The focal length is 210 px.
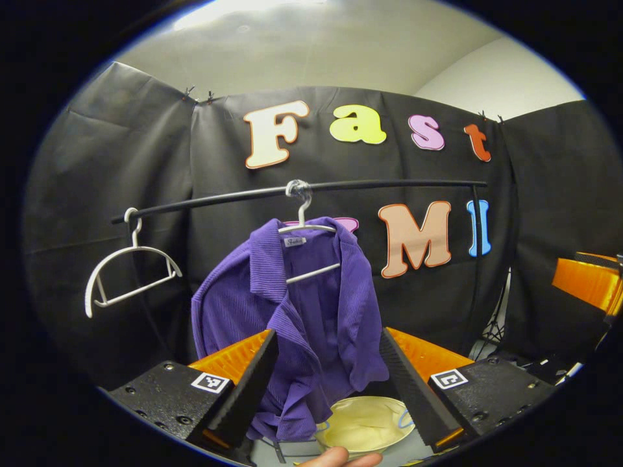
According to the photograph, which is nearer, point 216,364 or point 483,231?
point 216,364

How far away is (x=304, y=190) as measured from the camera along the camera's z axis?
13.51 inches

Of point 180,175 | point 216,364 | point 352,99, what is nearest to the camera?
point 216,364

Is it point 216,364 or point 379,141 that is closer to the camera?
point 216,364

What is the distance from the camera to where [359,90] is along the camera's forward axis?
70.3 centimetres

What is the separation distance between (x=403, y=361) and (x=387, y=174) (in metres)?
0.705

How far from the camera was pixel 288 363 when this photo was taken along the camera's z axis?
0.246 metres

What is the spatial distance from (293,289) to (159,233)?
48.7cm

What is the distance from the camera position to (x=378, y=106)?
69.2cm

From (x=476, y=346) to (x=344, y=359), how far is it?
1344 millimetres

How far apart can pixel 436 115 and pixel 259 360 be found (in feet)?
3.634

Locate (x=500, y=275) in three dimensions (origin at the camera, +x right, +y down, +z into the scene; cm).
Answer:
(82.6, 20.8, 61.4)

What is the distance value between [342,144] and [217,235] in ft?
1.915

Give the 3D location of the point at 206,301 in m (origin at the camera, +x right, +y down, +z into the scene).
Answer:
(-0.123, 0.088, 0.207)

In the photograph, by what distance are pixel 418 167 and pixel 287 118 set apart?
0.548 metres

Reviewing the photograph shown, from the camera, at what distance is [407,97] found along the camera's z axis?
695 mm

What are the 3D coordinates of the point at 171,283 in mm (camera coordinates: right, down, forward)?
(-463, 182, 550)

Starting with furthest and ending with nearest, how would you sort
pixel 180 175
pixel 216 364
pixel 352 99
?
1. pixel 352 99
2. pixel 180 175
3. pixel 216 364

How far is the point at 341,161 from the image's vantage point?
683mm

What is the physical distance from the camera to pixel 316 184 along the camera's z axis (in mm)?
347

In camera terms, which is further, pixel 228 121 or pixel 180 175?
pixel 228 121

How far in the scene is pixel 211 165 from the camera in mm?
691

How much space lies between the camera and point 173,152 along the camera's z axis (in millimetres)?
579
